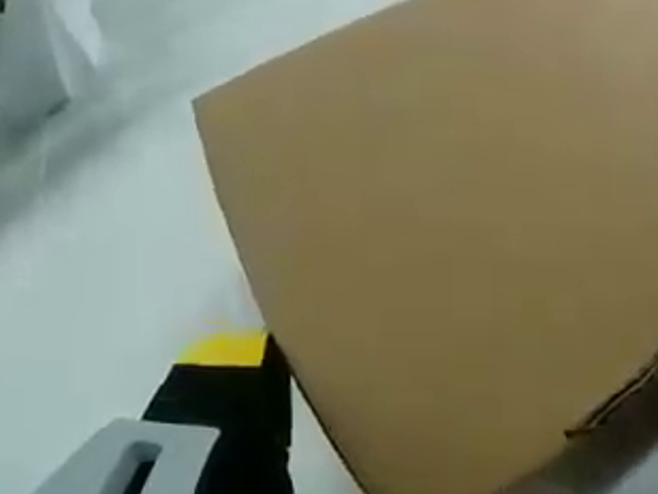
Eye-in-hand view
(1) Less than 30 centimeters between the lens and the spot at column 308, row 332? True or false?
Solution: True.
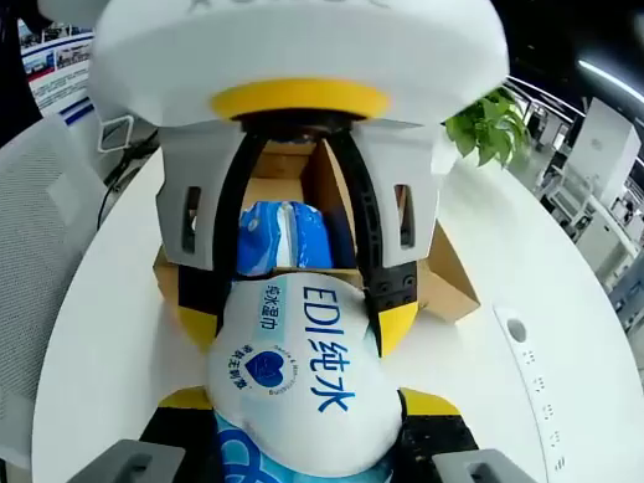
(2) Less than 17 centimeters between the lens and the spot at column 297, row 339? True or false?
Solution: True.
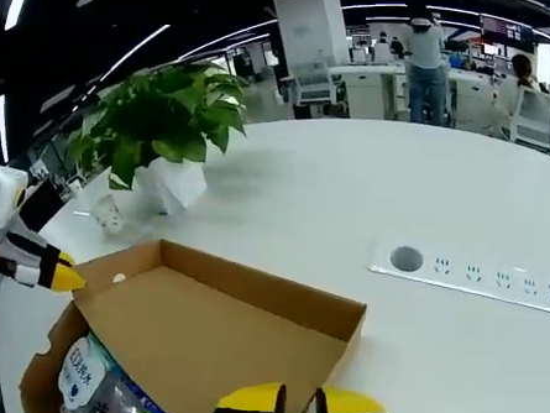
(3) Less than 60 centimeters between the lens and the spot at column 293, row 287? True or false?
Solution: True.
